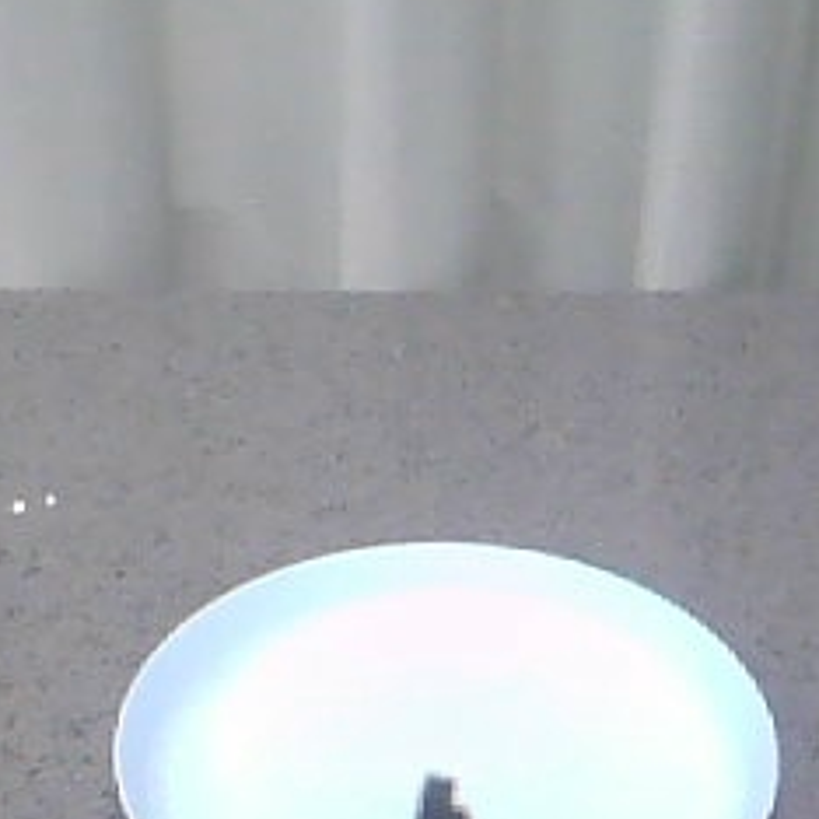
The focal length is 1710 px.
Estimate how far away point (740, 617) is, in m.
0.562
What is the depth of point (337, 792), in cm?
49.0
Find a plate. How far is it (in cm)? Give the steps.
Location: (442, 736)
Opposite edges: (122, 717), (777, 779)
Size in the image = √((777 − 122)² + (779 − 717)²) = 658 px
True size ≈ 18.4 cm
Depth = focal length × true size / size in the image = 1710 × 18.4 / 658 = 47.8 cm
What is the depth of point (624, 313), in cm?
75.1
